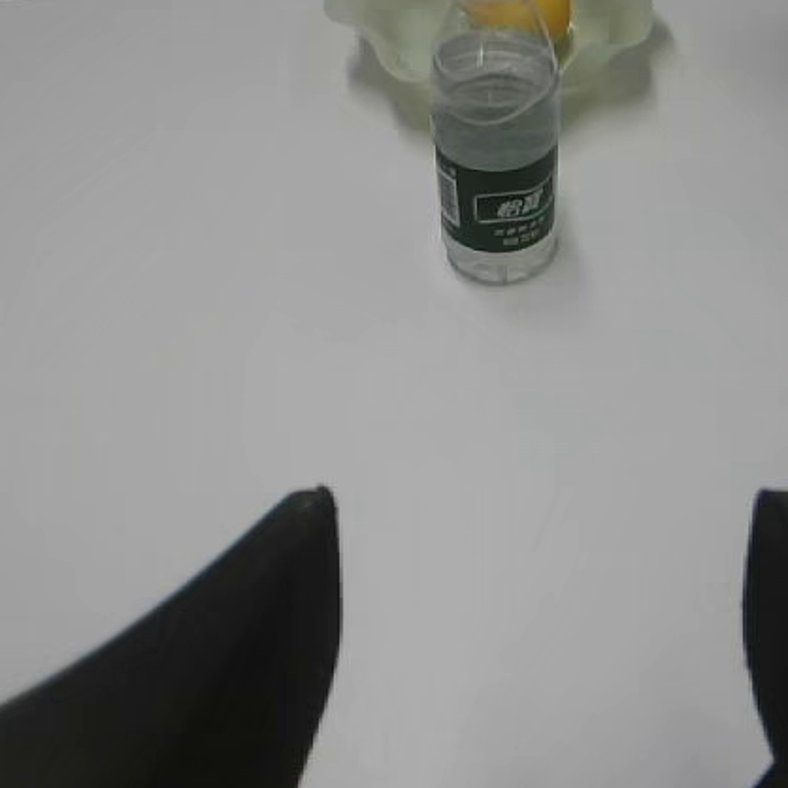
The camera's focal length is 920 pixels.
the bottle separation from fingertips = 29.4 cm
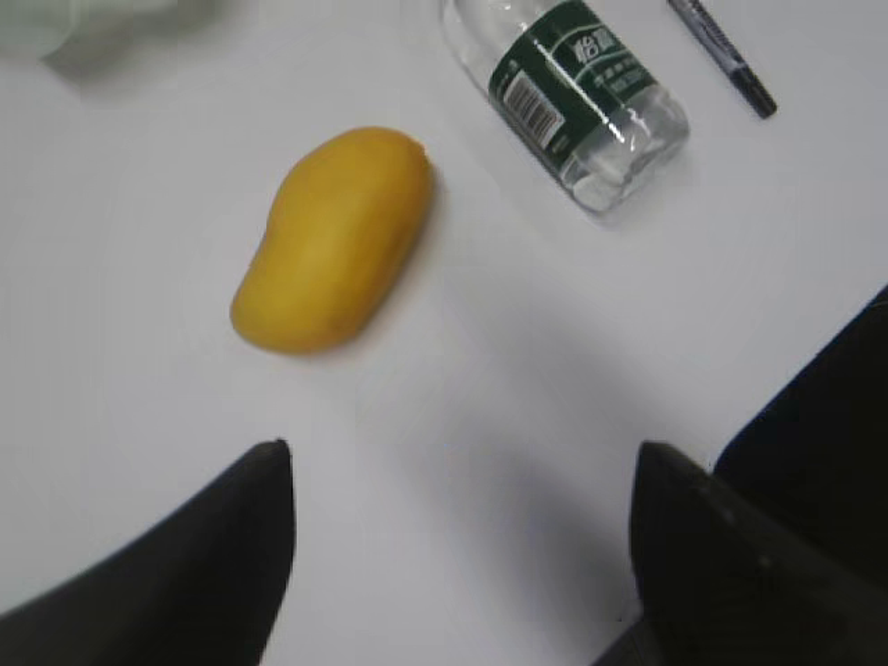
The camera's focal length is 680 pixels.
the smooth oval yellow-orange mango separation from fingertips = 19.4 cm
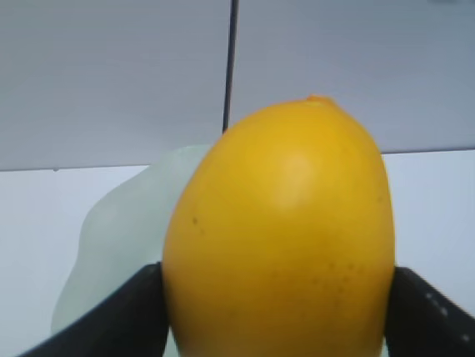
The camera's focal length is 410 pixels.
the smooth oval yellow-orange mango separation from fingertips = 3.8 cm
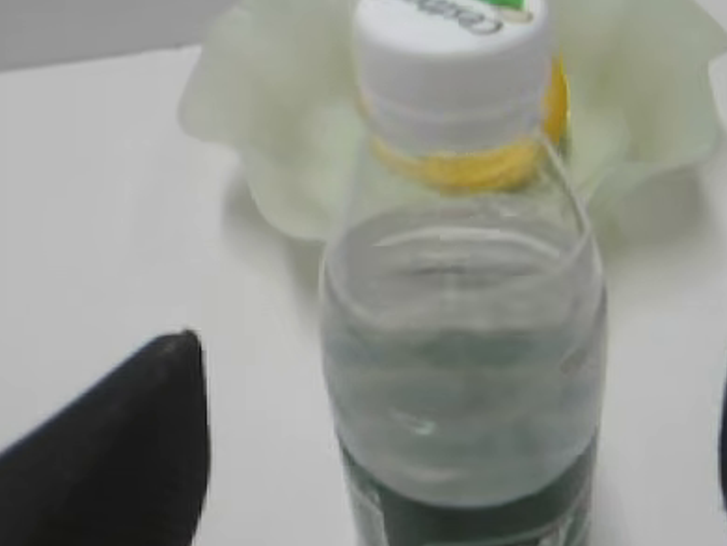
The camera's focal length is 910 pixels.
the bottle separation from fingertips = 3.8 cm
